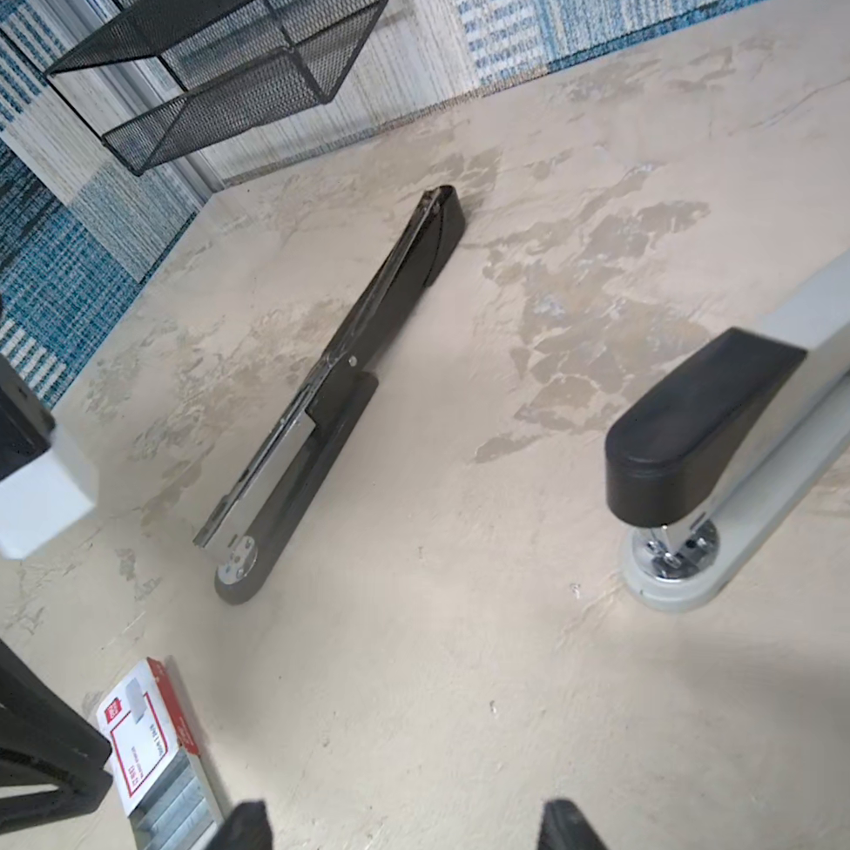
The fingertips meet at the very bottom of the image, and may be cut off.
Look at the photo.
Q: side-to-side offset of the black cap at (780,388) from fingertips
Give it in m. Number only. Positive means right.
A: 0.113
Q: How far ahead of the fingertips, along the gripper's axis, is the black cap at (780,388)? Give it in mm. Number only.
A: 105
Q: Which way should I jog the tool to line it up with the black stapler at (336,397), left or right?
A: left
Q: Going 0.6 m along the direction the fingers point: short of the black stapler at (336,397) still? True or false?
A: false
